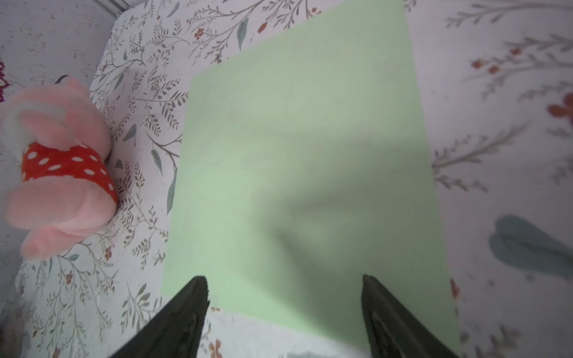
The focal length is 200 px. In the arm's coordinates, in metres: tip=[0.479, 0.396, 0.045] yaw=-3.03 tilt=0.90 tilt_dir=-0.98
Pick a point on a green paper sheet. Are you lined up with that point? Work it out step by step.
Green paper sheet: pixel (305, 205)
Spot straight below the gripper: (303, 280)
Gap right in the picture ≈ 0.003 m
Gap up in the picture ≈ 0.040 m
Picture right, in the arm's axes = (cos(yaw), sin(yaw)) = (cos(-3.03), sin(-3.03)) = (-0.994, -0.111)
Picture up, in the arm's axes = (-sin(yaw), cos(yaw)) = (0.111, -0.994)
Move = gap right × picture right + gap up × picture up = 0.003 × (-0.994, -0.111) + 0.040 × (0.111, -0.994) = (0.001, -0.040) m
Goal = tip + move = (0.479, 0.396) + (0.001, -0.040) = (0.480, 0.356) m
Distance to move = √(0.001² + (-0.040)²) = 0.040 m
Lined up (within 0.02 m)? 0.040 ≥ 0.02, so no
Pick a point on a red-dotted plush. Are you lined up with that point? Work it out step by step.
Red-dotted plush: pixel (78, 162)
Spot straight below the gripper: (303, 280)
Gap right in the picture ≈ -0.218 m
Gap up in the picture ≈ 0.090 m
Picture right, in the arm's axes = (cos(yaw), sin(yaw)) = (cos(-3.03), sin(-3.03)) = (-0.994, -0.111)
Picture up, in the arm's axes = (-sin(yaw), cos(yaw)) = (0.111, -0.994)
Move = gap right × picture right + gap up × picture up = -0.218 × (-0.994, -0.111) + 0.090 × (0.111, -0.994) = (0.227, -0.065) m
Goal = tip + move = (0.479, 0.396) + (0.227, -0.065) = (0.706, 0.331) m
Distance to move = √(0.227² + (-0.065)²) = 0.236 m
Lined up (within 0.02 m)? 0.236 ≥ 0.02, so no
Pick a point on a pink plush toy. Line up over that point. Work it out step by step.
Pink plush toy: pixel (54, 131)
Spot straight below the gripper: (303, 280)
Gap right in the picture ≈ -0.227 m
Gap up in the picture ≈ 0.115 m
Picture right, in the arm's axes = (cos(yaw), sin(yaw)) = (cos(-3.03), sin(-3.03)) = (-0.994, -0.111)
Picture up, in the arm's axes = (-sin(yaw), cos(yaw)) = (0.111, -0.994)
Move = gap right × picture right + gap up × picture up = -0.227 × (-0.994, -0.111) + 0.115 × (0.111, -0.994) = (0.238, -0.089) m
Goal = tip + move = (0.479, 0.396) + (0.238, -0.089) = (0.717, 0.307) m
Distance to move = √(0.238² + (-0.089)²) = 0.254 m
Lined up to begin with (within 0.02 m)? 0.254 ≥ 0.02, so no
